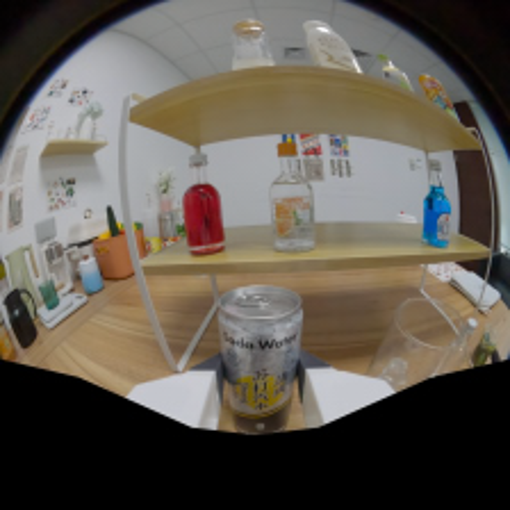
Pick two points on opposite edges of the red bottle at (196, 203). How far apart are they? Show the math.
True span ≈ 3.5 cm
Opposite edges: (182, 205), (219, 201)
Apparent span = √((219 - 182)² + (205 - 201)²) = 37 px
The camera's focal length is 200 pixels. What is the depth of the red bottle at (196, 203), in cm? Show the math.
Distance = focal length × true span / apparent span = 200 × 3.5 / 37 = 18.9 cm
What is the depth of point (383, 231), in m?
0.236
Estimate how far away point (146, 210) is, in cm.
61.4
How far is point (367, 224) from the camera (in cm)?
29.2
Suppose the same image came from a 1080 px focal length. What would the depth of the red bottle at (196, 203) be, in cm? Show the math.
Distance = focal length × true span / apparent span = 1080 × 3.5 / 37 = 102.2 cm
